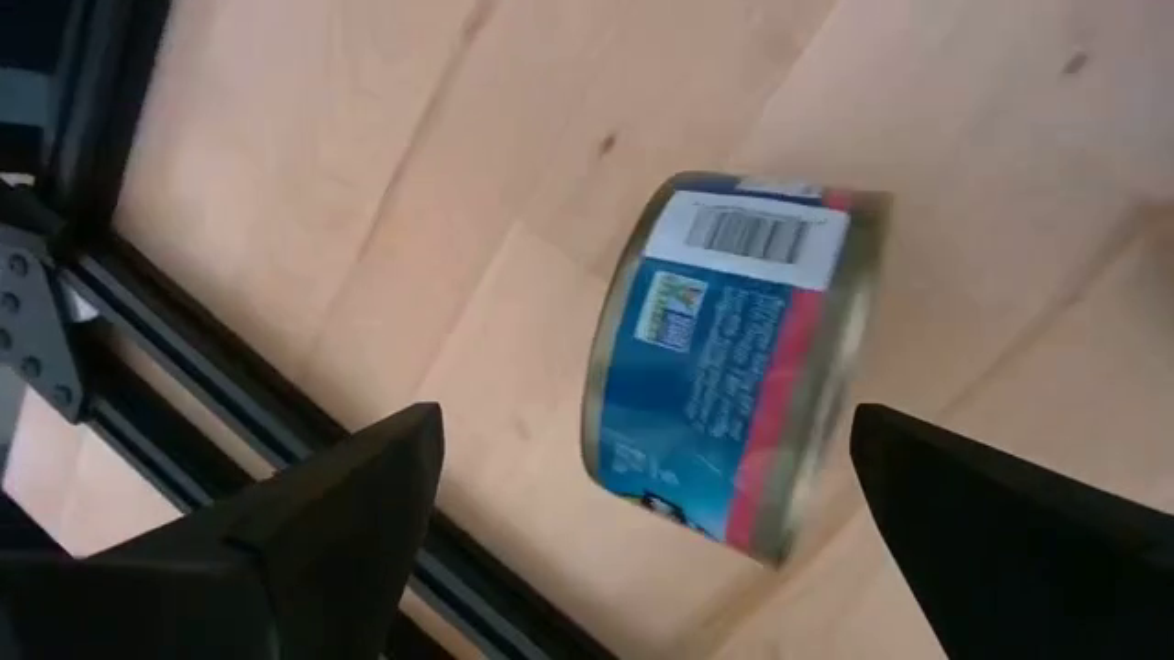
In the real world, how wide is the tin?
About 4.5 centimeters
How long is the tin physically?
About 6.7 centimeters
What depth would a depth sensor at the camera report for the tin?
About 10.4 centimeters
